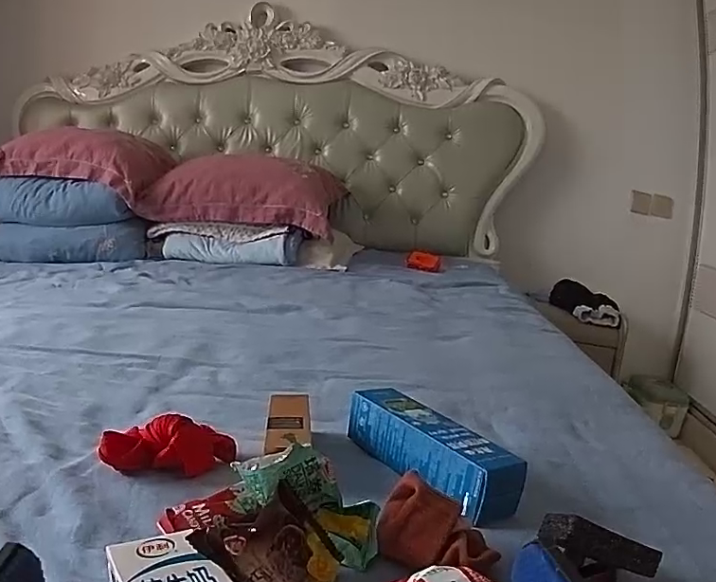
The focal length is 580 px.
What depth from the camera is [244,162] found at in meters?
1.814

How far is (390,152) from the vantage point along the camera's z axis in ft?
6.925

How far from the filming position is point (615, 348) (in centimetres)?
189.7

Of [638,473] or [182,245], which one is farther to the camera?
[182,245]

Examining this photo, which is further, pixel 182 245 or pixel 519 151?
pixel 519 151

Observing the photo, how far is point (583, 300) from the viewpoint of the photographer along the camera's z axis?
1997 mm

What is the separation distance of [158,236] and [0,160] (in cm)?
65.1

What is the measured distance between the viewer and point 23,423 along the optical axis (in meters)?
0.478

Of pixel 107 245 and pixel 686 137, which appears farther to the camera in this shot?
pixel 686 137

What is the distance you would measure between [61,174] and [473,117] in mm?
1451

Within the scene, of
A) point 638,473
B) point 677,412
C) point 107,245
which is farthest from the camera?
point 677,412

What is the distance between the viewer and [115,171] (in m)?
1.685

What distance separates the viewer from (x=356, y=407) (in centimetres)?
51.6

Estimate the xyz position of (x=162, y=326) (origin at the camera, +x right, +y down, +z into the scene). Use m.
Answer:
(-0.304, 0.051, 0.876)

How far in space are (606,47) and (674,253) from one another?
879 millimetres

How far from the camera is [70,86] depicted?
2.157m

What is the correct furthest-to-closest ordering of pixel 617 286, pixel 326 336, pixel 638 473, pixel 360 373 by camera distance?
pixel 617 286 → pixel 326 336 → pixel 360 373 → pixel 638 473

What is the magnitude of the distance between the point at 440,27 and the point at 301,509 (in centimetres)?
218.4

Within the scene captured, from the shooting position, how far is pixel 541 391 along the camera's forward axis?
0.739m

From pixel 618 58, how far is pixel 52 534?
2.471m

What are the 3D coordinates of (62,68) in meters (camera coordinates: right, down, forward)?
(-1.234, -1.026, 2.195)

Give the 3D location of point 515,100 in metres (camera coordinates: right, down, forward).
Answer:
(0.608, -0.735, 2.092)

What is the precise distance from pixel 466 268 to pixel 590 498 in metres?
1.500
